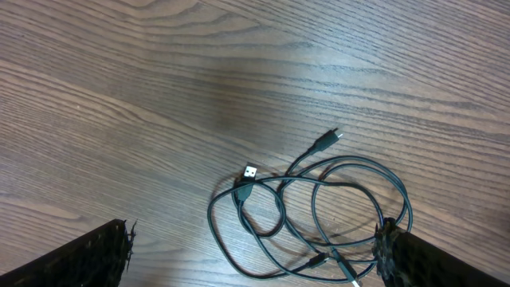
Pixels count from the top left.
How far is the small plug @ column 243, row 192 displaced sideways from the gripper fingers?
1.4 centimeters to the left
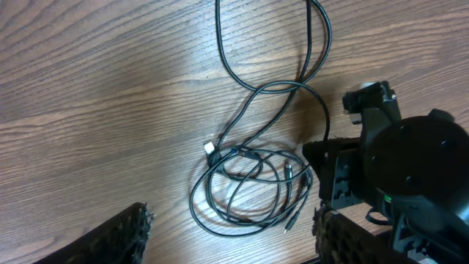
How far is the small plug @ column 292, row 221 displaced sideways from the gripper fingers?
9.4 centimeters to the right
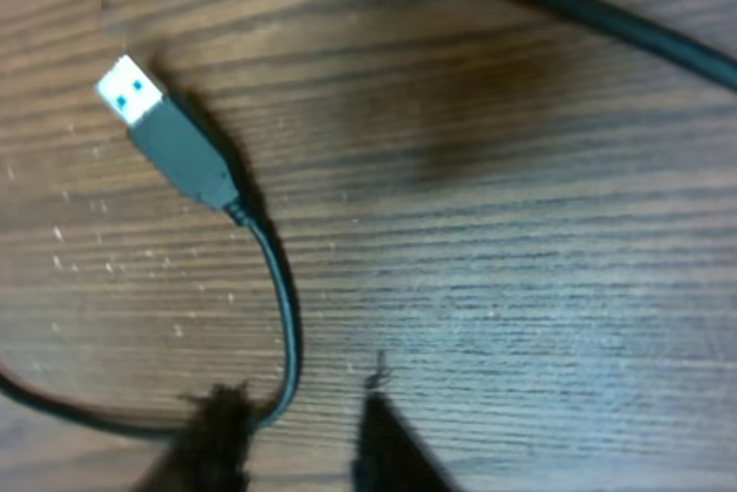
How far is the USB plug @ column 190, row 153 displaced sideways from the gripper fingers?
2.8 centimeters to the left
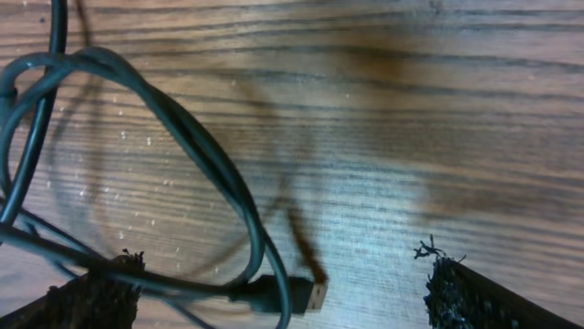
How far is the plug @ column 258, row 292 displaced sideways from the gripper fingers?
1.4 centimeters to the left
